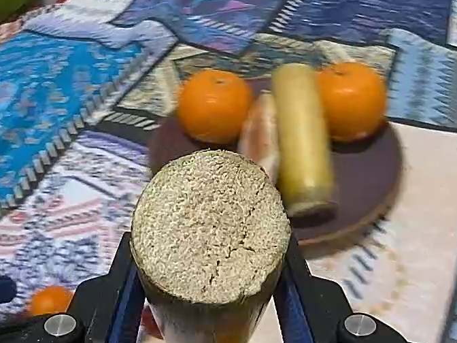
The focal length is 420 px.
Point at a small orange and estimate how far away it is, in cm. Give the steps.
Position in the image: (215, 100)
Endpoints: (199, 141), (227, 71)
Size in the image = sqrt((227 - 199)^2 + (141 - 71)^2) = 75 px
True size: about 6.0 cm
Distance from the camera = focal length * true size / size in the image = 420 * 6.0 / 75 = 33.6 cm
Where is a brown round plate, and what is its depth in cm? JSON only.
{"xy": [366, 167], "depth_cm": 29.6}
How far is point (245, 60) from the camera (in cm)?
44.7
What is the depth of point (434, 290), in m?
0.22
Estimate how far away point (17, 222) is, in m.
0.33
